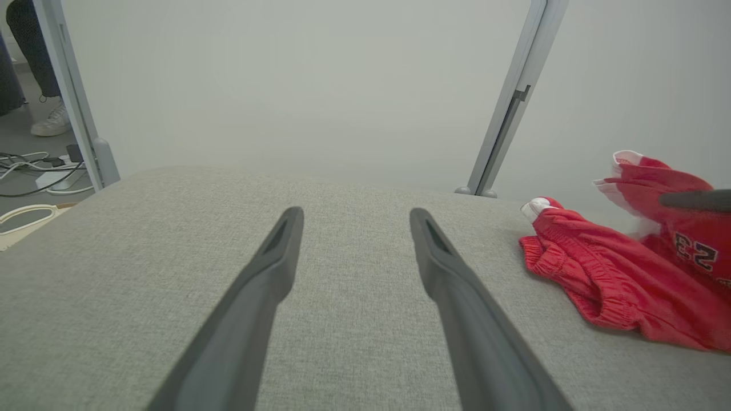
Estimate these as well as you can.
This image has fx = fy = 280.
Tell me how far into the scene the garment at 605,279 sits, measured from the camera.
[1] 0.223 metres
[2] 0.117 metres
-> 1
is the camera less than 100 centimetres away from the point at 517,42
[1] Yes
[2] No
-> 1
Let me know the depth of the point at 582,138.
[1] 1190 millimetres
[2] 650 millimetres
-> 2
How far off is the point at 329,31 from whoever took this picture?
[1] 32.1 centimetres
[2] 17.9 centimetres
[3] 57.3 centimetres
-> 3
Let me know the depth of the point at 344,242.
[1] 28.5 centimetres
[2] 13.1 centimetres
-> 1
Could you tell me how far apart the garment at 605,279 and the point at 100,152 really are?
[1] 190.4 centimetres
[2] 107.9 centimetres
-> 2
